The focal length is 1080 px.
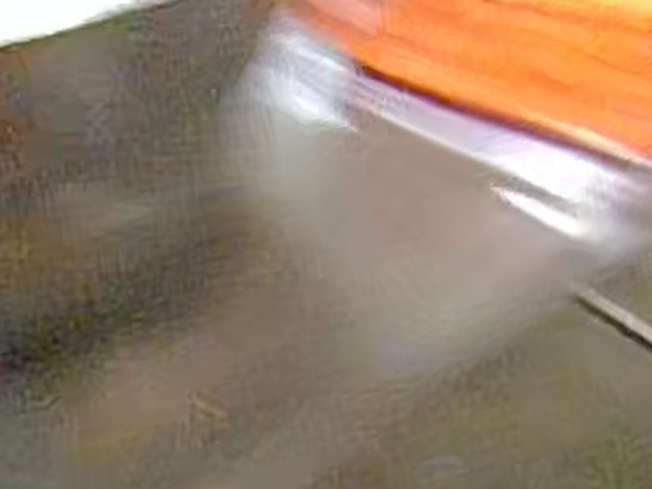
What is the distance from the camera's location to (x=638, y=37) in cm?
87.7

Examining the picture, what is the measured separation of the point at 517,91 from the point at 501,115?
29 mm

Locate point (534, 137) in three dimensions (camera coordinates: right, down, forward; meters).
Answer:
(0.188, -0.097, 0.965)

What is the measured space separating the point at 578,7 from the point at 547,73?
63 mm

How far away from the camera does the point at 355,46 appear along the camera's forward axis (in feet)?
3.39

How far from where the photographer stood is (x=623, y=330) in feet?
4.82

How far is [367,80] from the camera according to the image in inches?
40.60

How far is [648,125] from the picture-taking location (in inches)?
34.79

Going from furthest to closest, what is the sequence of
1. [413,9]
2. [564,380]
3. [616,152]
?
[564,380] → [413,9] → [616,152]

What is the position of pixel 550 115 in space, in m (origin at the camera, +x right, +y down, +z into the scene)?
(0.199, -0.115, 0.946)

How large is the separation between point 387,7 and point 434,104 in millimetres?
100

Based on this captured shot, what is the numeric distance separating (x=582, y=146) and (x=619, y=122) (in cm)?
4.2

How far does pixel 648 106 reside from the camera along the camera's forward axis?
87.9cm

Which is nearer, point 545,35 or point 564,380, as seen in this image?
point 545,35

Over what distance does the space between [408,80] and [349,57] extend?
0.202 ft

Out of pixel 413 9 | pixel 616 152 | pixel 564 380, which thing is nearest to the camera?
pixel 616 152

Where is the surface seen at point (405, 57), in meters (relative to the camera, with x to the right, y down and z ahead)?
(0.075, -0.176, 1.014)

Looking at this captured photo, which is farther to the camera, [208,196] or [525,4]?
[208,196]

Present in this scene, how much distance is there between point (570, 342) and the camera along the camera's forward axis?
148.5 cm

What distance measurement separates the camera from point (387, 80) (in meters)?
1.03

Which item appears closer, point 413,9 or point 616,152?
point 616,152

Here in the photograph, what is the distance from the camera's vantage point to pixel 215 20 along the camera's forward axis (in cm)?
103.5

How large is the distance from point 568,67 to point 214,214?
39.0 cm
